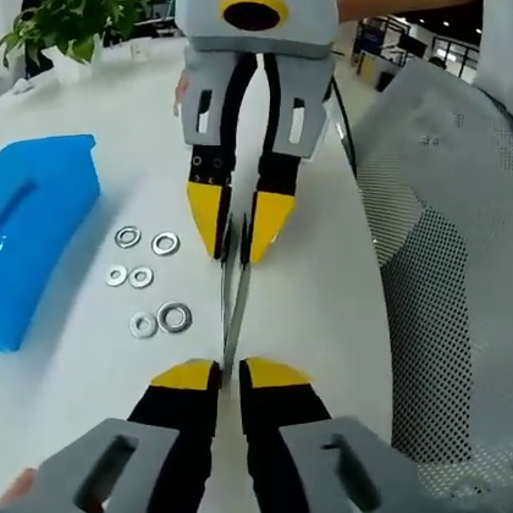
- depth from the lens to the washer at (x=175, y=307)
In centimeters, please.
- Approximately 14.1 cm.
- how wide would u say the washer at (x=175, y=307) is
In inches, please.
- 0.8 in
